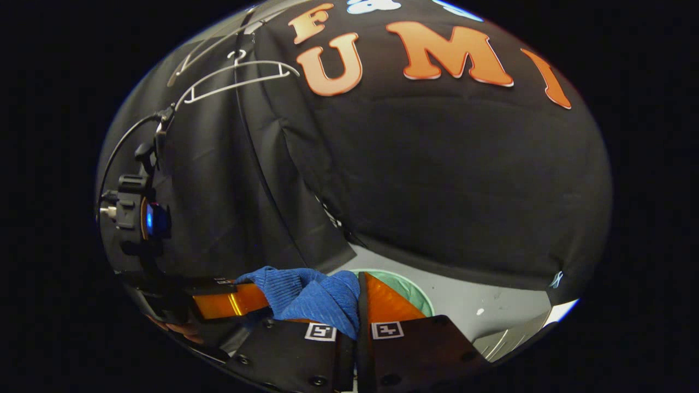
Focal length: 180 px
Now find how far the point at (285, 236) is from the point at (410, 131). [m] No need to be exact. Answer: 0.97 m
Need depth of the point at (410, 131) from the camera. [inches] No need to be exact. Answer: 24 in
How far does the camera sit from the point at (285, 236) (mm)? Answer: 1044 mm
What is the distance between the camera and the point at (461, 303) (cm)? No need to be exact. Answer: 72 cm
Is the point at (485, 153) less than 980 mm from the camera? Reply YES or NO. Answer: YES
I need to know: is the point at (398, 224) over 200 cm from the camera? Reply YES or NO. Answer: NO
